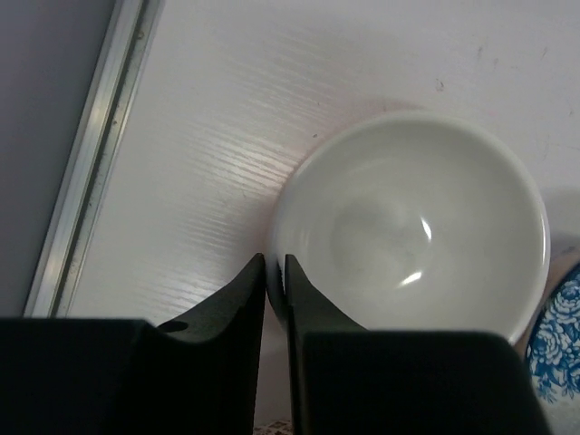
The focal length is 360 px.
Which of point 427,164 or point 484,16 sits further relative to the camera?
point 484,16

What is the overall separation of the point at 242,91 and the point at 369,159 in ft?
0.256

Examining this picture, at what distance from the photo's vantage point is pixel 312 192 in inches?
6.95

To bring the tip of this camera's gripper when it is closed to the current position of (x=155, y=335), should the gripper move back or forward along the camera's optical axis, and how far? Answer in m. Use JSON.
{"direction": "back", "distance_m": 0.109}

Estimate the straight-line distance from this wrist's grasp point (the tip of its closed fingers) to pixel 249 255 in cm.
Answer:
4.8

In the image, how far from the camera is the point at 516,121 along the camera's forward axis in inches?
7.96

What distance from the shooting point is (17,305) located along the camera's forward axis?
8.39 inches

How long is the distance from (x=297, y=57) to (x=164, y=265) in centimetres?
13.5

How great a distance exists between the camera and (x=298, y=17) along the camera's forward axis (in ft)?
0.631

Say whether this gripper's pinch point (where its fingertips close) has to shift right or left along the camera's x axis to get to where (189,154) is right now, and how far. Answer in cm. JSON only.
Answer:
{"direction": "left", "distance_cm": 4.7}

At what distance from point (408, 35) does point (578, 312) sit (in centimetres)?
18.2

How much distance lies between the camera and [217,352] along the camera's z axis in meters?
0.061

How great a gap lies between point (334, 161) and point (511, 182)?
8.7 centimetres

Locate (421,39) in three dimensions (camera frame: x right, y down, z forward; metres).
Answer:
(0.075, -0.101, 0.197)

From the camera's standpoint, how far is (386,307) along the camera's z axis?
0.607ft

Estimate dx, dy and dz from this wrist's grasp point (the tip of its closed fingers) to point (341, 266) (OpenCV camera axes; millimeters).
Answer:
(33, 7, 36)

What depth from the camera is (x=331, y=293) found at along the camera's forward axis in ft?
0.606

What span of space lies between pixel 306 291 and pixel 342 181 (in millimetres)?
89

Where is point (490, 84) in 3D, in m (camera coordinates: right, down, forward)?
(0.115, -0.077, 0.200)

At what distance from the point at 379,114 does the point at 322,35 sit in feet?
0.175

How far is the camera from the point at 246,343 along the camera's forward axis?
9.8cm

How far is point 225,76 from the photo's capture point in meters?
0.191

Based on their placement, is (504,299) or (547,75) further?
(547,75)

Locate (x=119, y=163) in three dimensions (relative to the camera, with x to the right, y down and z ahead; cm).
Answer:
(-9.1, -3.0, 19.0)

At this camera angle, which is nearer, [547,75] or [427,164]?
[427,164]
